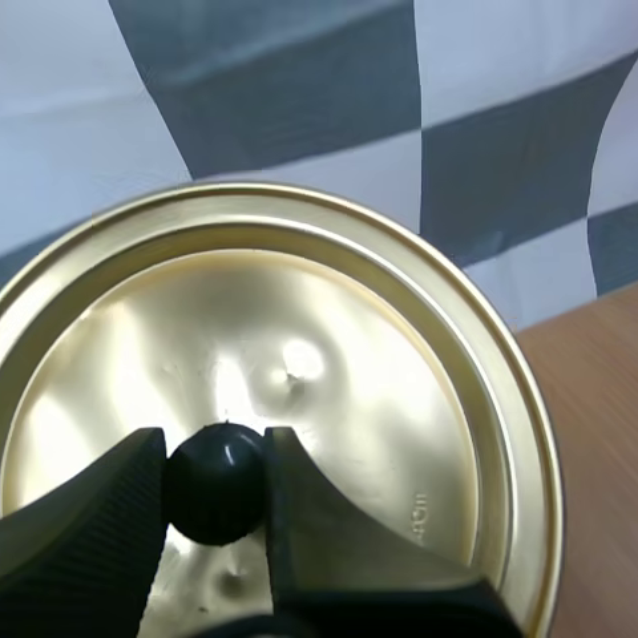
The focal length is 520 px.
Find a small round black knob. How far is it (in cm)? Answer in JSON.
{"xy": [213, 491], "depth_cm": 11.7}
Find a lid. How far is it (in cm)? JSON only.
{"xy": [259, 306], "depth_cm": 15.8}
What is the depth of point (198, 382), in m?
0.155
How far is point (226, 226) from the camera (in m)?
0.157
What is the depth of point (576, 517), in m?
0.365
